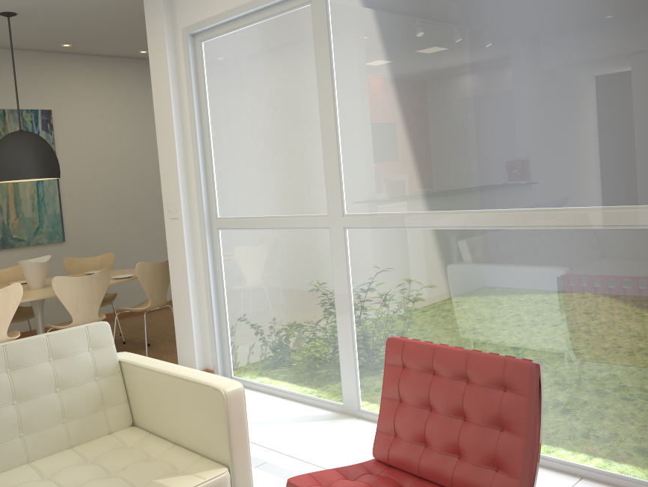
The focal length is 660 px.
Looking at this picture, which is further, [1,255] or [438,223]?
[1,255]

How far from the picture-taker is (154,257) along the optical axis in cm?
836

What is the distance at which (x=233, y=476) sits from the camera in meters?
2.55

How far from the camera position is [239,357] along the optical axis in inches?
196

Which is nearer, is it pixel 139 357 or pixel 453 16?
pixel 139 357

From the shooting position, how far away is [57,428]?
2813 mm

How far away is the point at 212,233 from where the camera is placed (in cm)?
500

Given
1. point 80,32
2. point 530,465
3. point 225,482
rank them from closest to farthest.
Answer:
point 530,465
point 225,482
point 80,32

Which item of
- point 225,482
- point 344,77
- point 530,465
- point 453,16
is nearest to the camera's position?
point 530,465

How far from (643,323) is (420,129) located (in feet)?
4.77

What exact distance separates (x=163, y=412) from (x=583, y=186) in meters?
2.11

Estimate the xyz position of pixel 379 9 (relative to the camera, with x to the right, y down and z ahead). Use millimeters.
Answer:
(313, -1313, 3652)

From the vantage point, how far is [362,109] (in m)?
3.83

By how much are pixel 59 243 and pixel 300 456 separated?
16.2ft

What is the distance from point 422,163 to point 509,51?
747 mm

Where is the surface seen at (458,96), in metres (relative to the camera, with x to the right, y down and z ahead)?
(0.69, -0.76, 3.38)

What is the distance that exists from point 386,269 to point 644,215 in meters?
1.47

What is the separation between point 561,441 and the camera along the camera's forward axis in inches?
128

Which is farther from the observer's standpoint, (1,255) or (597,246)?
(1,255)

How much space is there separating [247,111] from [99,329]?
2.07m

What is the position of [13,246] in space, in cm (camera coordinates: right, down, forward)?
(-337, 3, 710)

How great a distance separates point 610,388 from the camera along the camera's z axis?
3038 mm

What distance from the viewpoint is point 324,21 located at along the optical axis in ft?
12.9
